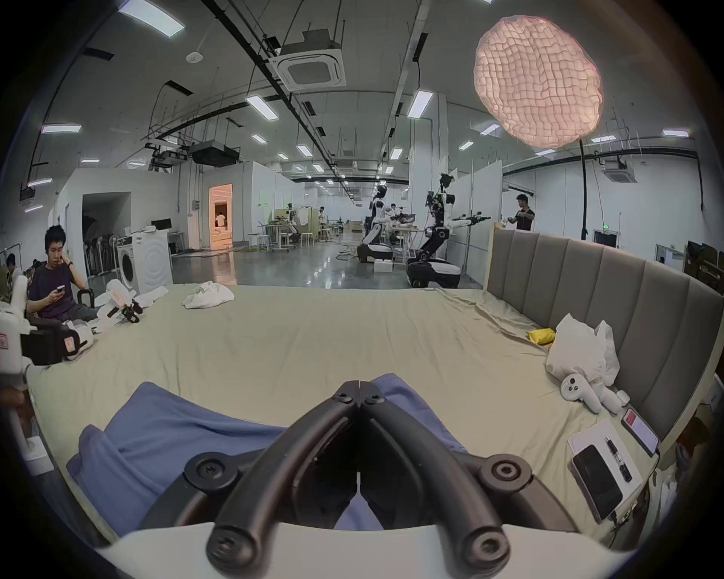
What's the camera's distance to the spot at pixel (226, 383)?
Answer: 0.4 meters
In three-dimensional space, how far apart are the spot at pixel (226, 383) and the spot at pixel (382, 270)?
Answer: 3.3 meters
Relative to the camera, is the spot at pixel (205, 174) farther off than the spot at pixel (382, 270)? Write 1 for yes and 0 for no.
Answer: 1
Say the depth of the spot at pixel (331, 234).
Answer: 6.6 meters
